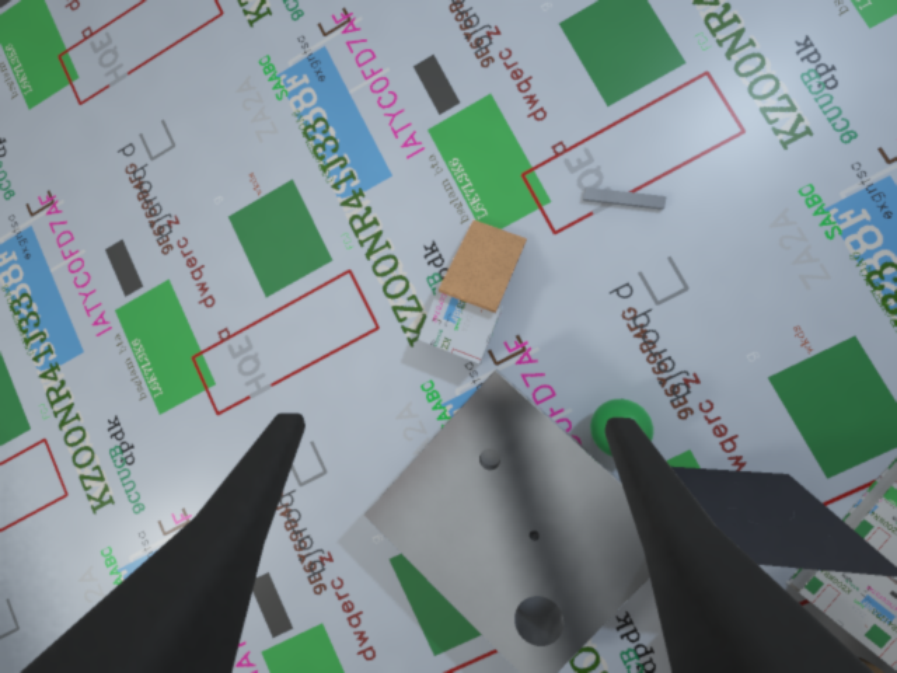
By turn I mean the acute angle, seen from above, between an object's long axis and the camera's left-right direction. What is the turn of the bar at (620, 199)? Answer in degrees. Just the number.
9

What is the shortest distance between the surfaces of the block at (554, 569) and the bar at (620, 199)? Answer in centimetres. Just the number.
15

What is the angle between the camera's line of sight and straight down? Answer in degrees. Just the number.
8

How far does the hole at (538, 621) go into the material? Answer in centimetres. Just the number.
3

